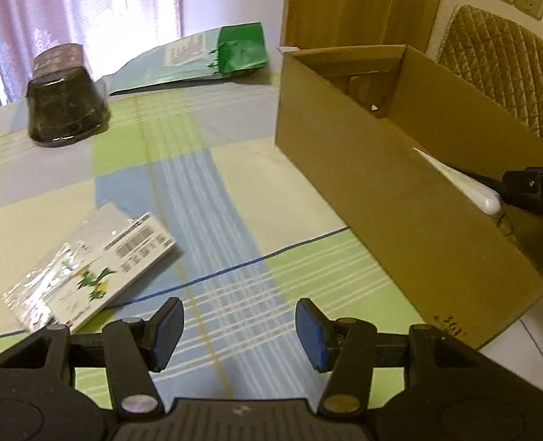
Which one is more distant from the lens: the green bag at (203, 59) or the checked tablecloth at (230, 185)? Answer in a sentence.
Answer:
That's the green bag.
Range to the barcode at (134, 241)? Tell me briefly.
Answer:
Approximately 277 millimeters.
What's nearer the camera in this picture, the surface at (469, 408) or the upturned black tub at (69, 110)? Answer in a sentence.
Answer:
The surface at (469, 408) is closest.
what depth is the surface at (224, 165) at
Tell me briefly.
Answer:
403 millimeters from the camera.
